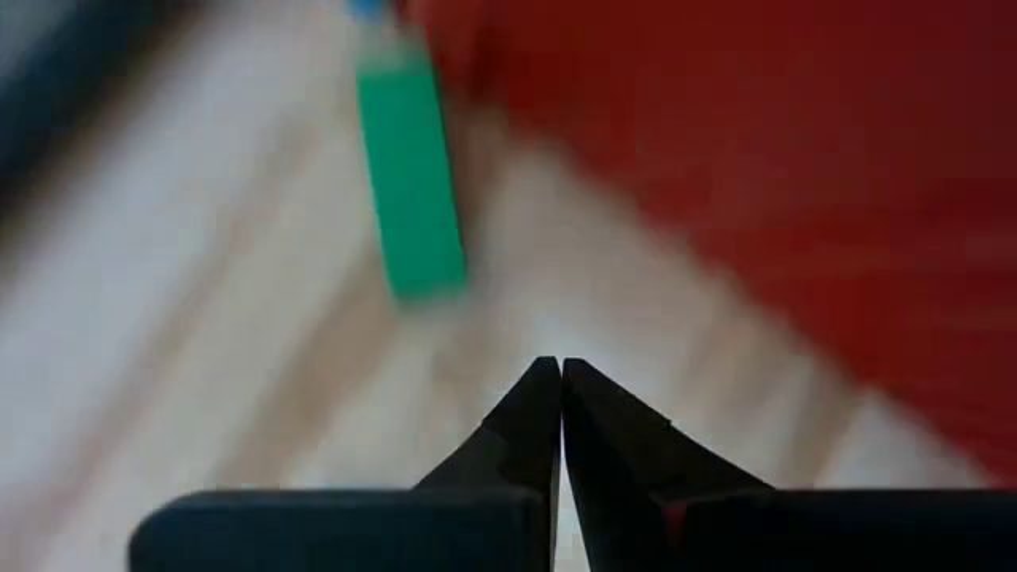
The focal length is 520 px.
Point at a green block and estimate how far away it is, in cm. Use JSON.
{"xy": [398, 92], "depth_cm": 18.7}
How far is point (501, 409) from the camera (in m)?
0.080
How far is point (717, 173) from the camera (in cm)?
16.8
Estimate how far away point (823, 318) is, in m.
0.214
